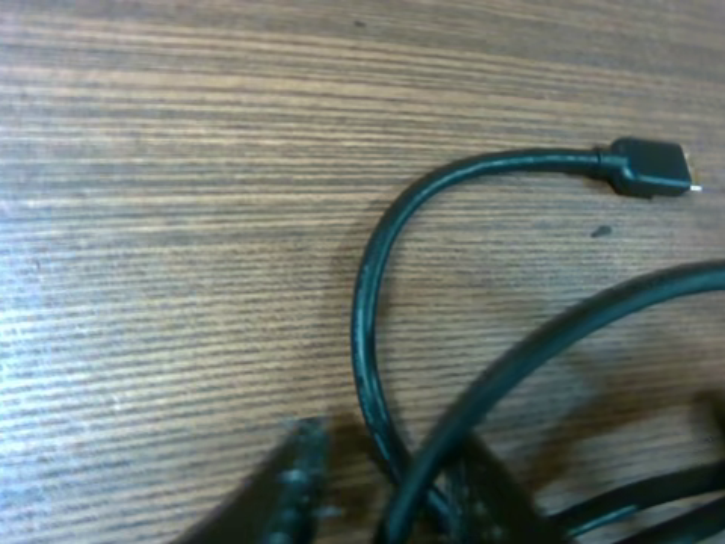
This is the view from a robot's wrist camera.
What distance separates the point at x=592, y=378 from the camera, in meters? Round it. Answer: approx. 0.12 meters
Depth reading at the point at x=568, y=414, in meters? Round it. Answer: approx. 0.12 meters
What depth does the camera see the point at x=240, y=313 at, in meters? Round it. Answer: approx. 0.11 meters
Is it the point at x=124, y=414 or the point at x=450, y=139 that's closer to the camera? Answer: the point at x=124, y=414
Give me the depth of the point at x=648, y=231. In meters, please. Round it. Answer: approx. 0.14 meters
